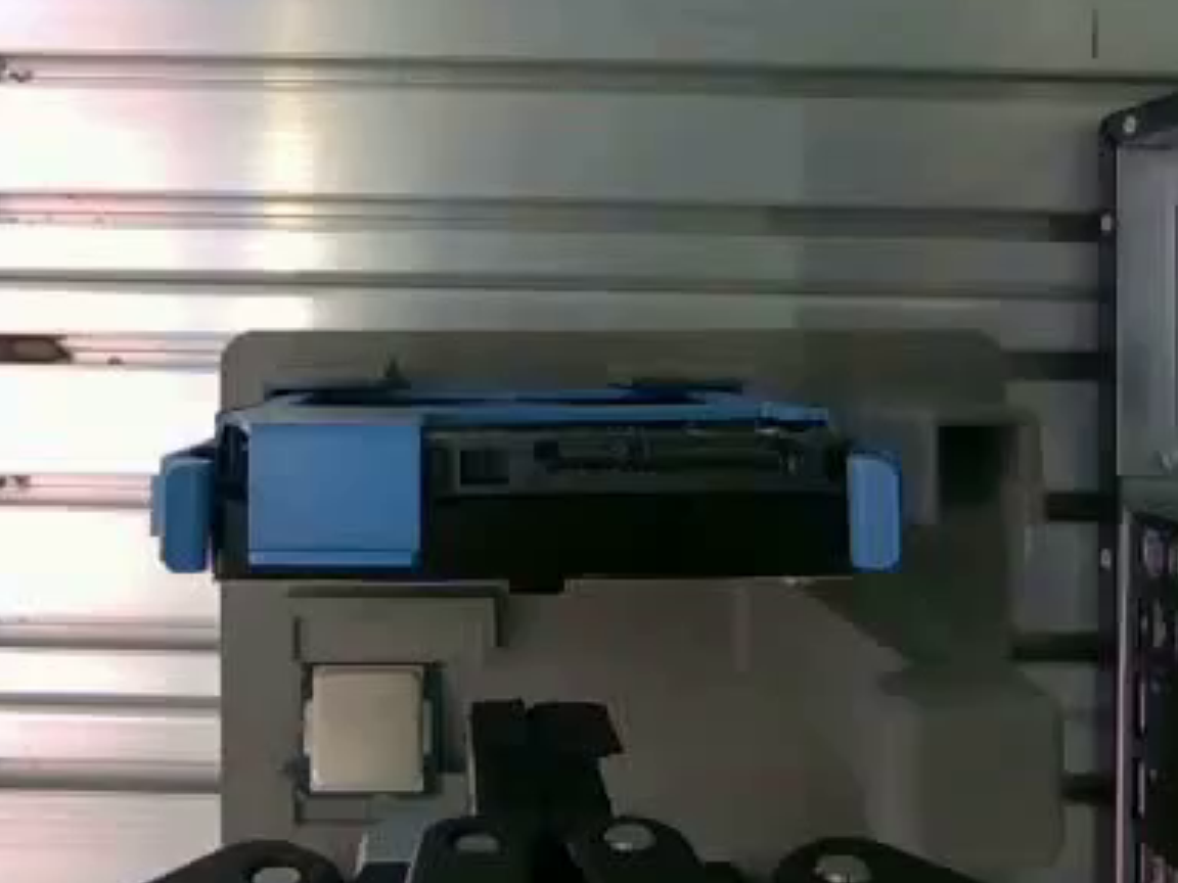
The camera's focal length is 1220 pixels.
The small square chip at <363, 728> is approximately 0.033 m in width.
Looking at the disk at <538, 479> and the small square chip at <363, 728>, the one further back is the small square chip.
